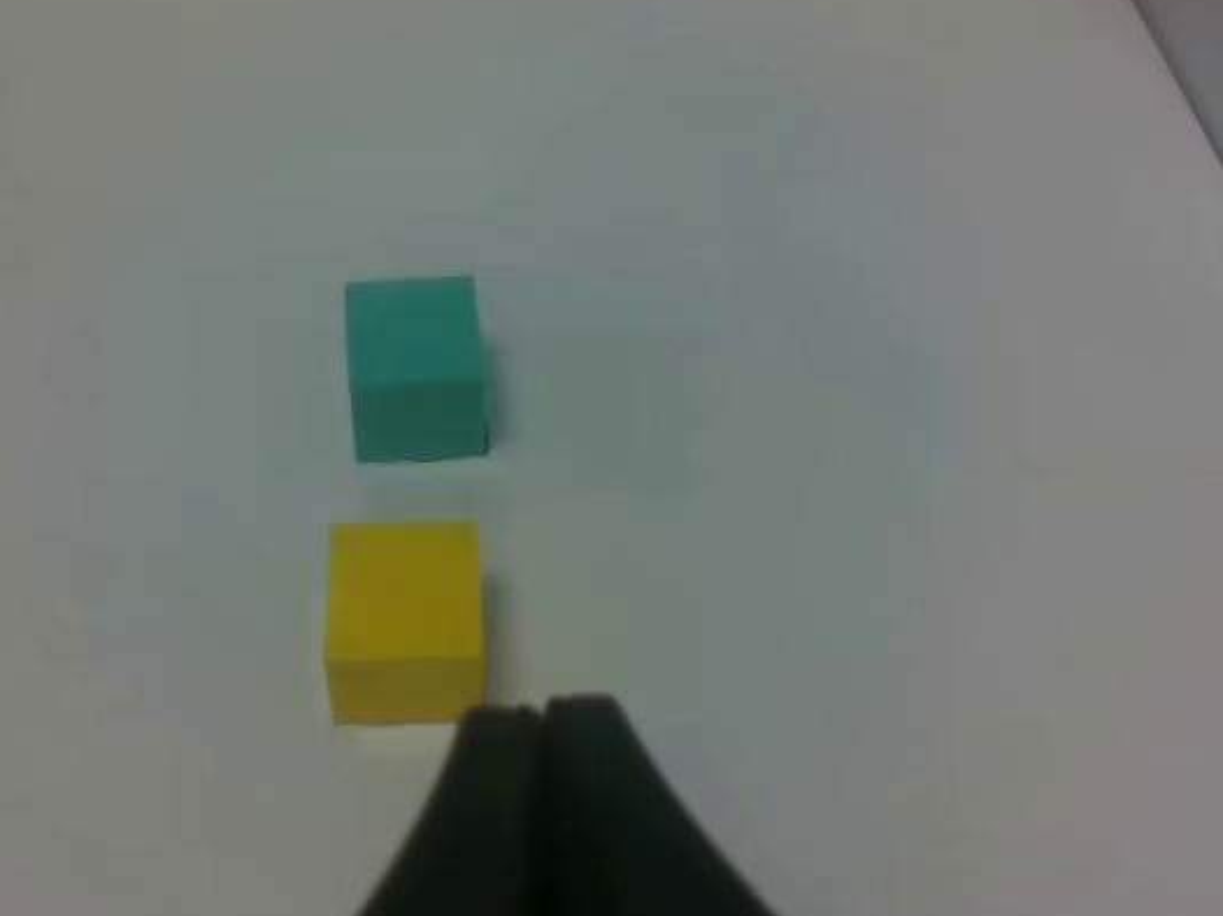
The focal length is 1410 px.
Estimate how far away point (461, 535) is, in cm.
37.8
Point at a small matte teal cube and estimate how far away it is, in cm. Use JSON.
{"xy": [415, 342], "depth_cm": 41.9}
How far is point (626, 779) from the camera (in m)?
0.10
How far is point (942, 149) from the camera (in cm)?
54.0
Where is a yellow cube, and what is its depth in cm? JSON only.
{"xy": [403, 633], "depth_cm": 36.0}
